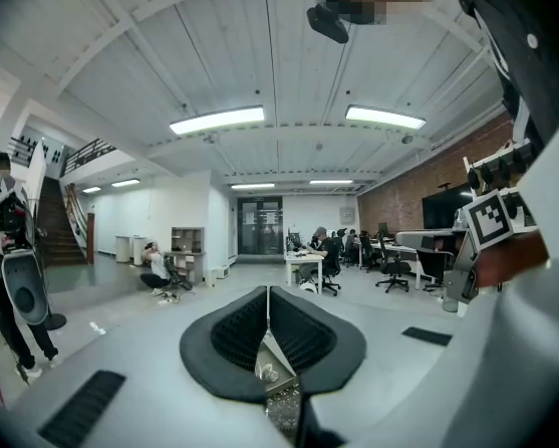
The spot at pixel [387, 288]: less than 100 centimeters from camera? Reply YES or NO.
NO
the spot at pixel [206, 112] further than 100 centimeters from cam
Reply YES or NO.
YES
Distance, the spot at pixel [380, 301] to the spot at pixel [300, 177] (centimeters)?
347.2 centimeters
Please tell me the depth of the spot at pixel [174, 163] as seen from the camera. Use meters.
2.968 meters
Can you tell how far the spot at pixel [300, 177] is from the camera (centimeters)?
418.5 centimeters
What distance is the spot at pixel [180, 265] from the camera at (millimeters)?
3079 millimeters
